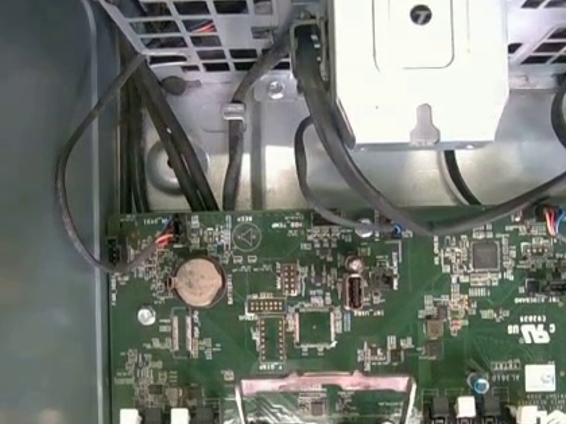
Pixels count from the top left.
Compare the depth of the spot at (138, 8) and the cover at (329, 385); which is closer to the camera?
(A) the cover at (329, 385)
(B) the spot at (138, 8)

B

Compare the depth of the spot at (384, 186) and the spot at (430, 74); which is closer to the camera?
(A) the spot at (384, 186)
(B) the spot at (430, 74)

B

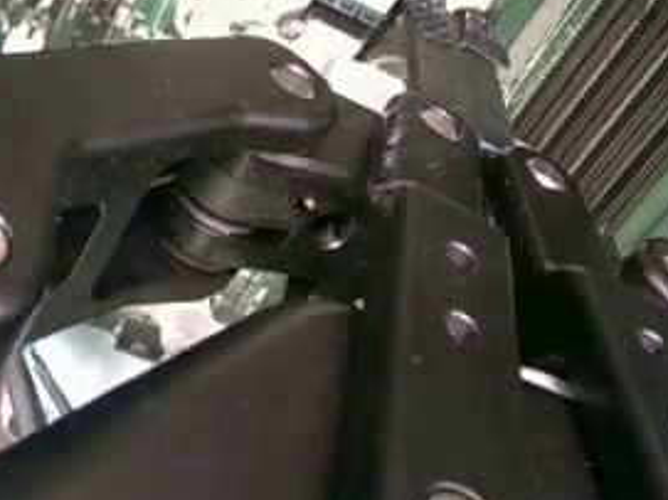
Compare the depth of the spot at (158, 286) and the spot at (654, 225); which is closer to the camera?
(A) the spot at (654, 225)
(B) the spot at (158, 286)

B

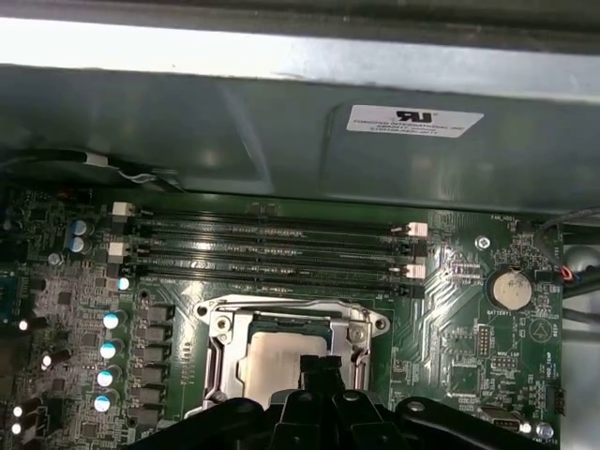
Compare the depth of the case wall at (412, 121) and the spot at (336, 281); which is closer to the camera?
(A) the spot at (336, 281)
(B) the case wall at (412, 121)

B

